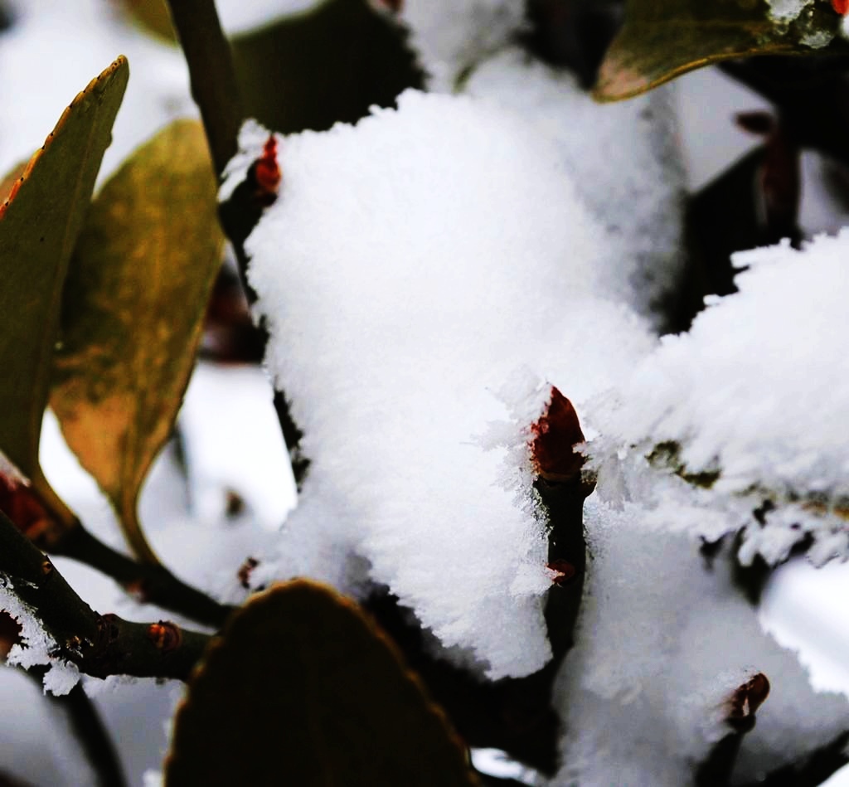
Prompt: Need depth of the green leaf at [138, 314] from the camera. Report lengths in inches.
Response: 5.6 inches

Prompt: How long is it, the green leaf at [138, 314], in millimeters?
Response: 44 millimeters

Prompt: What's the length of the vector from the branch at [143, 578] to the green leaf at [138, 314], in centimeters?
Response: 2.8 centimeters

